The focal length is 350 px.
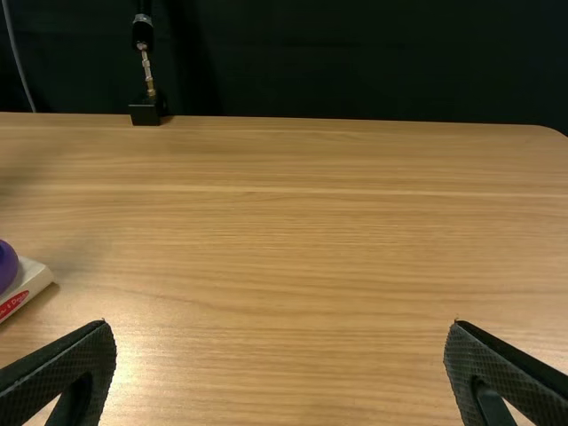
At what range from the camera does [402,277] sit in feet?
1.005

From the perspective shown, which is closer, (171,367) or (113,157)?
(171,367)

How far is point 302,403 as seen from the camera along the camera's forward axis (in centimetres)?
21.7

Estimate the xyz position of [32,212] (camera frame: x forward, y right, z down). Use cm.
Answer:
(37.4, -27.0, -0.2)

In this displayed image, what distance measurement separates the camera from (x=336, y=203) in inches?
15.63

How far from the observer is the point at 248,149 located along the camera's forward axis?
1.654ft

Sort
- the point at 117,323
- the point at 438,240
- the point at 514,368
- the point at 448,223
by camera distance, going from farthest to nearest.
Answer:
the point at 448,223, the point at 438,240, the point at 117,323, the point at 514,368

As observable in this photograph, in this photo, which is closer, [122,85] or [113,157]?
[113,157]

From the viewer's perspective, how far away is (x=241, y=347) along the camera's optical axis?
0.248m

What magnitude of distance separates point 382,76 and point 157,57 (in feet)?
1.464

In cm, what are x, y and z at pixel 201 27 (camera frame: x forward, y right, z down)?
(64.6, -14.6, -35.3)

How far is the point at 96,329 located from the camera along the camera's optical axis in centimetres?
8.7

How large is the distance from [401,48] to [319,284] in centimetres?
54.2

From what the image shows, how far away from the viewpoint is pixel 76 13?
2.130 ft

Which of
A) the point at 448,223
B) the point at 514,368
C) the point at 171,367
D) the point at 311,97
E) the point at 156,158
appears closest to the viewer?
the point at 514,368

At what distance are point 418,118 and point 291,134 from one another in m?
0.323

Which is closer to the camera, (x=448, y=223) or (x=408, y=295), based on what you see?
(x=408, y=295)

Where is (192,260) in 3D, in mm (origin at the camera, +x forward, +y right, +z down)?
(319, -80, 42)

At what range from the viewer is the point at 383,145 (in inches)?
20.65

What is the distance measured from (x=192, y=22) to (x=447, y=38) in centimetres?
47.4

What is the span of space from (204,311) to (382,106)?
589 millimetres

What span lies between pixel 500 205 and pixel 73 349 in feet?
1.469

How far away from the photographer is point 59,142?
0.512 meters
